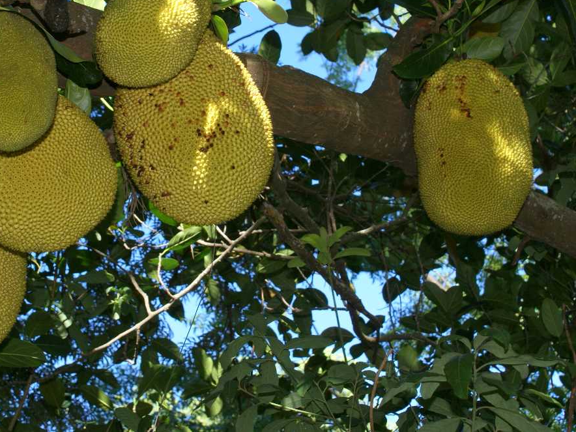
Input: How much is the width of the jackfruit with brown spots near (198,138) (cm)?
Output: The true width of the jackfruit with brown spots near (198,138) is 30.6cm.
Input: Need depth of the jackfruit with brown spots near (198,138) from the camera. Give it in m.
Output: The jackfruit with brown spots near (198,138) is at a depth of 2.125m.
